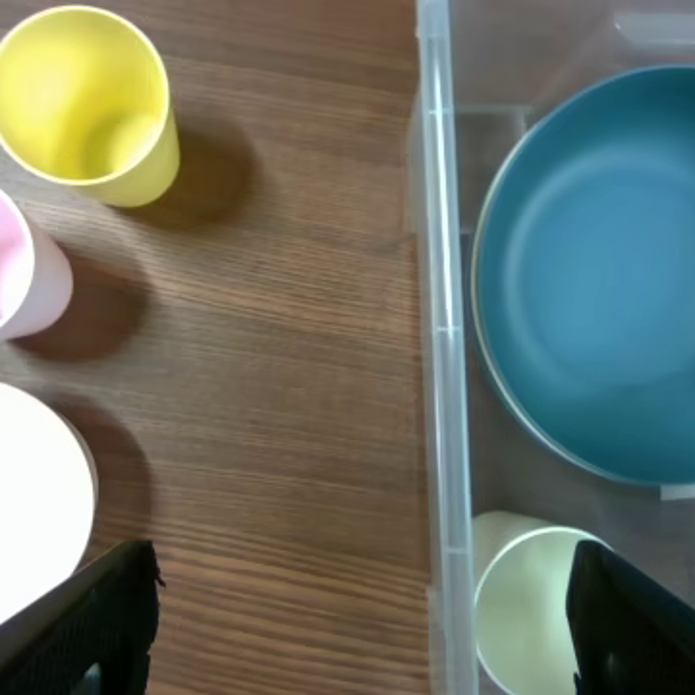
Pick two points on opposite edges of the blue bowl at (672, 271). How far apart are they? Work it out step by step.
Real size: about 20.5 cm
Opposite edges: (671, 66), (671, 483)
Apparent size = 483 - 66 = 417 px
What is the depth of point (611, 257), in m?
0.35
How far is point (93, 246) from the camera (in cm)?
34.6
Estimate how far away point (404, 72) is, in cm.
36.9
